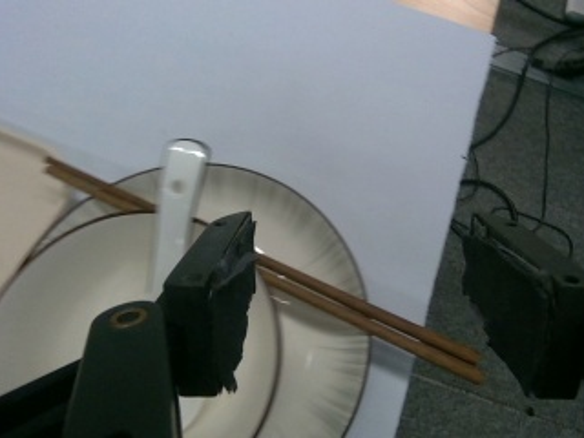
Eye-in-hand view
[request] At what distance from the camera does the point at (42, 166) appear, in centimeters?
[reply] 26.1 cm.
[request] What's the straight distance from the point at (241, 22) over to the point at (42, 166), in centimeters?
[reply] 17.6 cm.
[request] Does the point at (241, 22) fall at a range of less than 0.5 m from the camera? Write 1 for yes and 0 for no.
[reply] 1
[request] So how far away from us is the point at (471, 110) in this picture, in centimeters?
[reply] 28.9 cm.
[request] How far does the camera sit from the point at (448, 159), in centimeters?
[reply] 27.4 cm.
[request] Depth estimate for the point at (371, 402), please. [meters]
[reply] 0.217 m.
